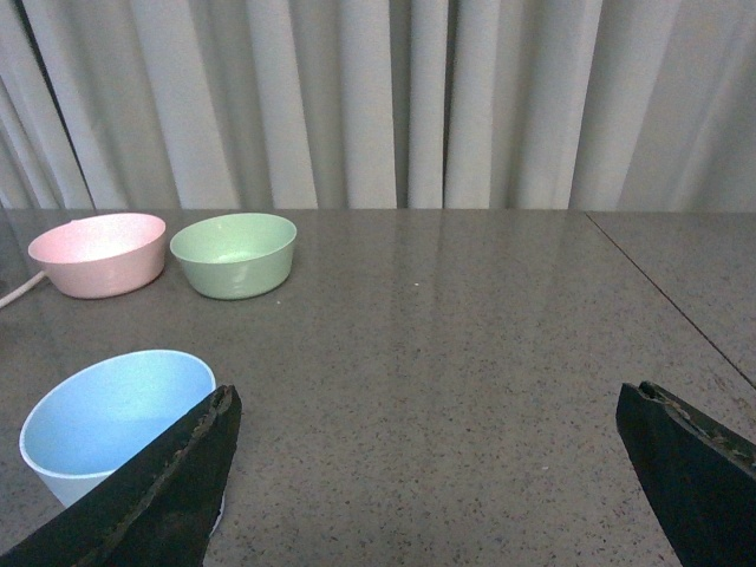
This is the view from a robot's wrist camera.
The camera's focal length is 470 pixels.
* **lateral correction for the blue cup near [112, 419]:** left
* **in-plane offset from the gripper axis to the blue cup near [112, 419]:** 5.8 inches left, 4.4 inches down
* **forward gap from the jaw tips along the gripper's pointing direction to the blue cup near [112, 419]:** 3.9 inches
